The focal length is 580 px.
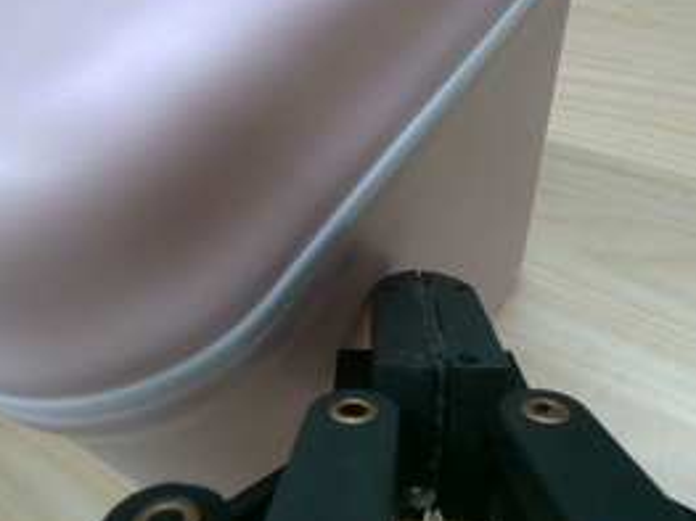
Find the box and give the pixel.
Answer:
[136, 136]

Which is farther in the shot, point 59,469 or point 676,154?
point 676,154

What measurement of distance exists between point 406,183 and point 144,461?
0.200 feet

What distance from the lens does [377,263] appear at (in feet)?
0.33

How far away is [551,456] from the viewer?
6.1 cm

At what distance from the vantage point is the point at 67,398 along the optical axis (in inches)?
2.90

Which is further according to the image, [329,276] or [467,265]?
[467,265]

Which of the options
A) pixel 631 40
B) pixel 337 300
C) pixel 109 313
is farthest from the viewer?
pixel 631 40

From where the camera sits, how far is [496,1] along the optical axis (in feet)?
0.32

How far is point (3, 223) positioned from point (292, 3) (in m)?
0.04

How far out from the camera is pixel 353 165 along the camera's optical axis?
8.6 centimetres

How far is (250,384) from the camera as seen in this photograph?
0.08 meters

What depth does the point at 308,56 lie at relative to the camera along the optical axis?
0.08 m

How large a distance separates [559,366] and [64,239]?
6.74 inches

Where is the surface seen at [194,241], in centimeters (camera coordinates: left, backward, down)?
(2.0, -7.6, -0.2)

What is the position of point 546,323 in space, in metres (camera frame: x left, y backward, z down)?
(-0.072, -0.207, 0.023)

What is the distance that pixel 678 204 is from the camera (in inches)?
9.15

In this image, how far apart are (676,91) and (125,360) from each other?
0.964ft
